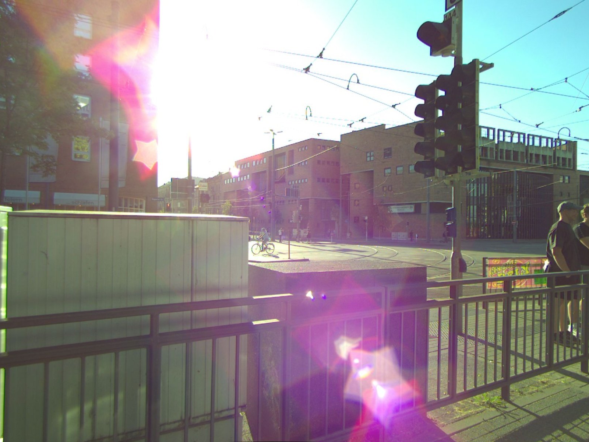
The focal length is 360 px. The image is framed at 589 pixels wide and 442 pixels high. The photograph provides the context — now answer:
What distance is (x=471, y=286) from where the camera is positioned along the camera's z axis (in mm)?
10001

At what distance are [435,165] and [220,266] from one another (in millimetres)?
10038

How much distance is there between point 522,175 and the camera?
224ft

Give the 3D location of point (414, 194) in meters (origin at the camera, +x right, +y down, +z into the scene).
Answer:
(21.15, -4.50, 65.15)

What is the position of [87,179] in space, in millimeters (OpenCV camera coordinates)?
(-14537, -2782, 24758)

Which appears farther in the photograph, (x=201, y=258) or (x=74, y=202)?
(x=74, y=202)

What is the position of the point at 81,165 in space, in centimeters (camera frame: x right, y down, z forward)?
(-1485, -368, 2460)

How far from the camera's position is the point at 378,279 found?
11.1m

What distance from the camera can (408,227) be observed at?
66.1 m

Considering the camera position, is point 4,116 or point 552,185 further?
point 552,185

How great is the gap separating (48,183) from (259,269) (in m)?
18.9

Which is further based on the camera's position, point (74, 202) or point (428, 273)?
point (74, 202)

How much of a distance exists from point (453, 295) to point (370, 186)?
67.3 metres

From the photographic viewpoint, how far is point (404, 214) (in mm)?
66593

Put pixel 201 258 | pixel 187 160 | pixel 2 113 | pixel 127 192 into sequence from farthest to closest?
pixel 187 160 → pixel 127 192 → pixel 201 258 → pixel 2 113

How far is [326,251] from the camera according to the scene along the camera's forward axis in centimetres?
2349

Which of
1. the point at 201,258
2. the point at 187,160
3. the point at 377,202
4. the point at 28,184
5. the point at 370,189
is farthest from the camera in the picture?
the point at 370,189

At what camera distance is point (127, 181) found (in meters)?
26.2

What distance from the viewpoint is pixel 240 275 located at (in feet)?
37.4

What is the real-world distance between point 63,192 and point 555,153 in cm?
8873

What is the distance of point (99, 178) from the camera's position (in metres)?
21.1

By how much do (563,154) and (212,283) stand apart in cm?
9178

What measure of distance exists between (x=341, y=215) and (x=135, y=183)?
161 ft
